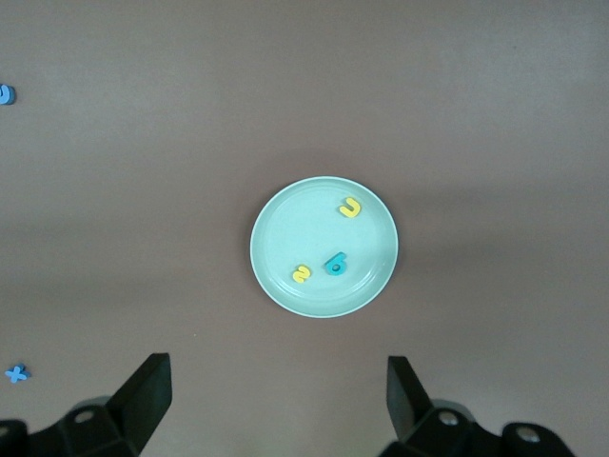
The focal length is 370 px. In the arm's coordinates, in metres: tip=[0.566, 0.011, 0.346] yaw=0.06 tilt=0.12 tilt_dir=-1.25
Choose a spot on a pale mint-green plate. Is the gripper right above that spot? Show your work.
Pale mint-green plate: at (301, 228)
Where the gripper would land: (288, 215)
Error right in the image ≈ 0.018 m
Error up in the image ≈ -0.020 m
Image right, in the arm's axes = (cos(yaw), sin(yaw)) = (cos(0.06), sin(0.06)) = (0.998, 0.060)
Image up, in the arm's axes = (-sin(yaw), cos(yaw)) = (-0.060, 0.998)
Move = error right * image right + error up * image up = 0.018 * (0.998, 0.060) + (-0.020) * (-0.060, 0.998) = (0.019, -0.019) m
Goal = tip + move = (0.566, 0.011) + (0.019, -0.019) = (0.585, -0.008) m
Distance to move = sqrt(0.019^2 + (-0.019)^2) = 0.027 m
Lined up (within 0.02 m)? 0.027 >= 0.02, so no
